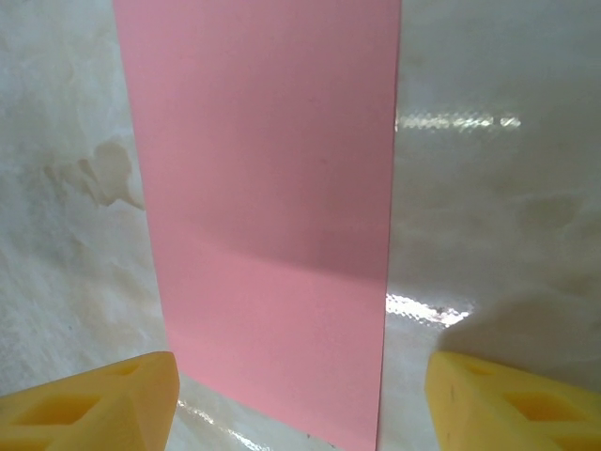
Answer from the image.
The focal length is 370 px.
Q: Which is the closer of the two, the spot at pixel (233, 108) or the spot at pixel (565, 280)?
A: the spot at pixel (565, 280)
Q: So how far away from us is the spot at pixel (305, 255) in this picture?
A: about 11 cm
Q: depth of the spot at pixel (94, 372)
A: about 8 cm
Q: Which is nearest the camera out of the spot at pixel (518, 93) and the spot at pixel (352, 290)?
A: the spot at pixel (518, 93)
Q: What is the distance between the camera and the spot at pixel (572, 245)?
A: about 7 cm
